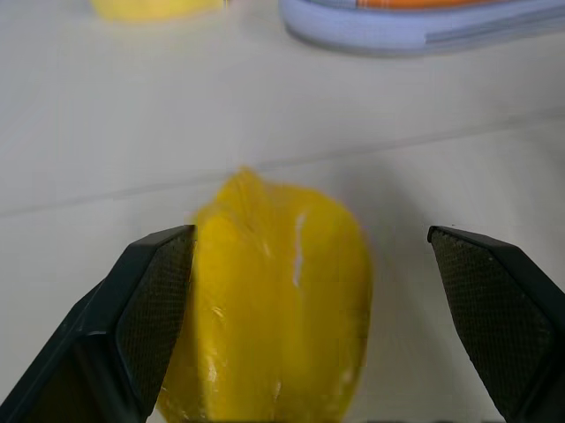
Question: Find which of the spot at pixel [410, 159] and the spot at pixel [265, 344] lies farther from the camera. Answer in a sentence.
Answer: Comparing the spot at pixel [410, 159] with the spot at pixel [265, 344], the object at greater depth is the spot at pixel [410, 159].

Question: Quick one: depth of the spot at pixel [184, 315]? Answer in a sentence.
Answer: The camera is separated from the spot at pixel [184, 315] by 3.3 in.

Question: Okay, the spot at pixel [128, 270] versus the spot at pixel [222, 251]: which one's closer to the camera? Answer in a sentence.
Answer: Of the spot at pixel [128, 270] and the spot at pixel [222, 251], the camera is closer to the spot at pixel [128, 270].

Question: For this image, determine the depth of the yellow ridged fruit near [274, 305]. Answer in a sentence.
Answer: The z-distance from the camera to the yellow ridged fruit near [274, 305] is 3.3 in.

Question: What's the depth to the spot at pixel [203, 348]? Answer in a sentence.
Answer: The spot at pixel [203, 348] appears at a camera distance of 3.0 in.

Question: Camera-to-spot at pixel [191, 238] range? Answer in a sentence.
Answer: The depth of the spot at pixel [191, 238] is 3.6 in.

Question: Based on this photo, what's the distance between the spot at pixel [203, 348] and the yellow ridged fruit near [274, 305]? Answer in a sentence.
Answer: In the real scene, the spot at pixel [203, 348] and the yellow ridged fruit near [274, 305] are separated by 0.7 in, point to point.

